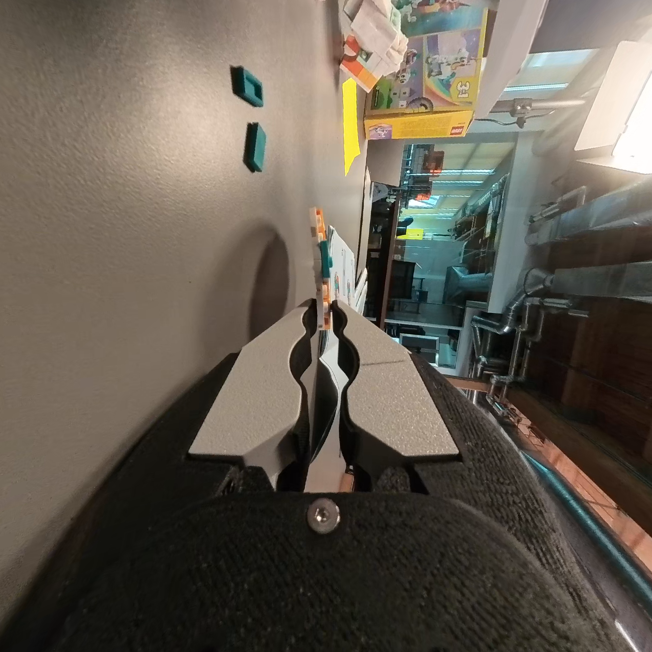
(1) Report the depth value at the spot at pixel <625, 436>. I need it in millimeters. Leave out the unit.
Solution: 3029
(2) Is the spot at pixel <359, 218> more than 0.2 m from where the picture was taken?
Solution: yes
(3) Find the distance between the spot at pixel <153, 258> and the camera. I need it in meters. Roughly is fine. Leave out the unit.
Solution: 0.07
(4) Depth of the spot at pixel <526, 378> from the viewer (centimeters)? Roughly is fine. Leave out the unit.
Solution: 467
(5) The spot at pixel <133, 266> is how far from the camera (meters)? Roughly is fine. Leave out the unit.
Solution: 0.07
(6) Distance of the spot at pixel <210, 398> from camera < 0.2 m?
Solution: yes
